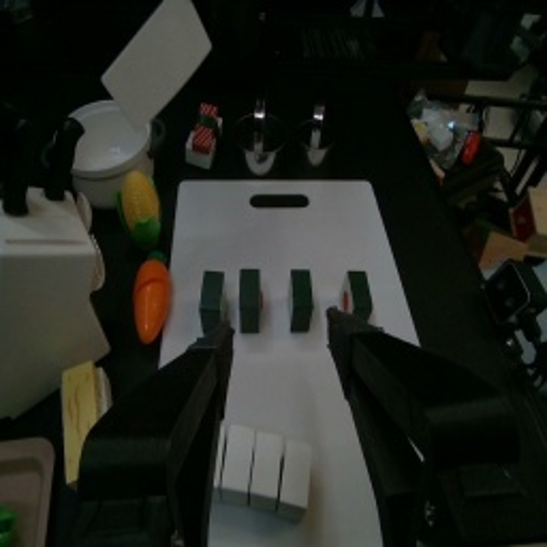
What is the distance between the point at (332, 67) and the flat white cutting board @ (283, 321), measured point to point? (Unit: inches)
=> Roughly 17.6 in in a straight line.
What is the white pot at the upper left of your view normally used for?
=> It is normally used for cooking food.
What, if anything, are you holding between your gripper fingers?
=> I'm not holding anything between my gripper fingers.
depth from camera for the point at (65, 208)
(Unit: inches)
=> 11.4 in or so.
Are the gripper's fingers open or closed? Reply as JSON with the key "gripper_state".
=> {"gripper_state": "open"}
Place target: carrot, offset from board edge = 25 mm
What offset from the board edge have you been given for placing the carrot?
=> The given offset from the board edge is 25 mm.
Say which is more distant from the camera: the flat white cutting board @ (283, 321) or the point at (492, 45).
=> the point at (492, 45)
